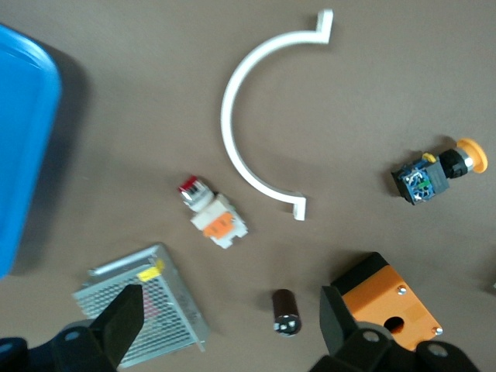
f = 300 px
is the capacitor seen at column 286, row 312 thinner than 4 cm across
yes
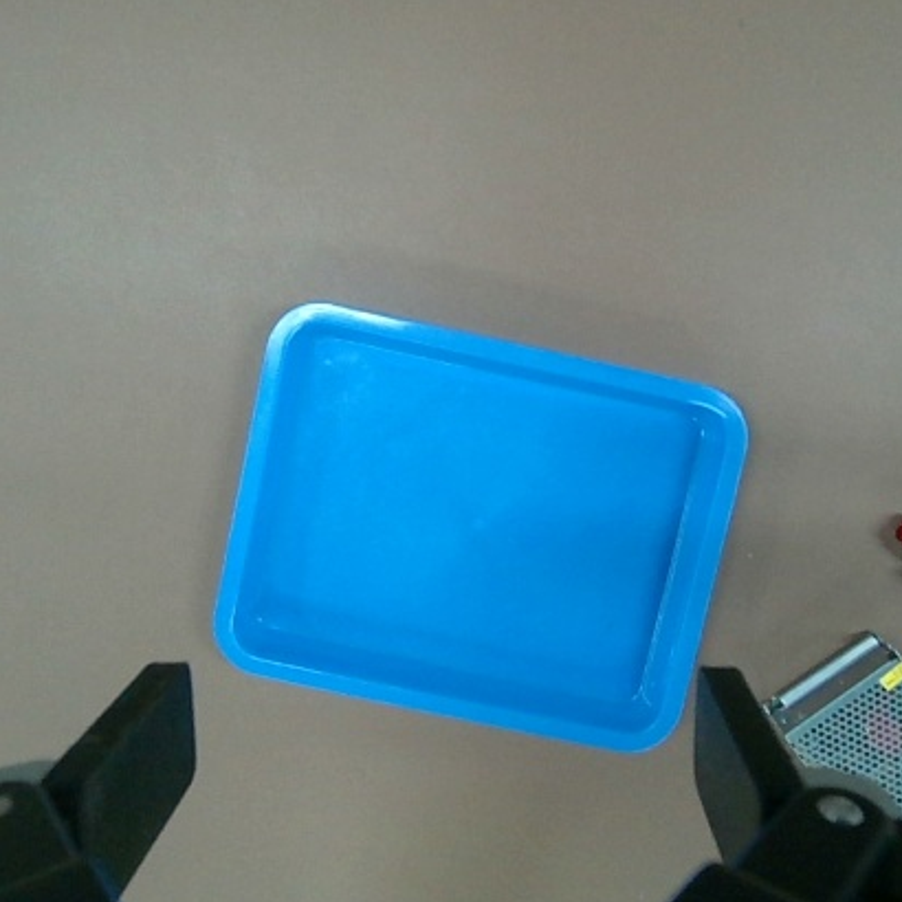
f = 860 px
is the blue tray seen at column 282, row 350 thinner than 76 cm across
yes
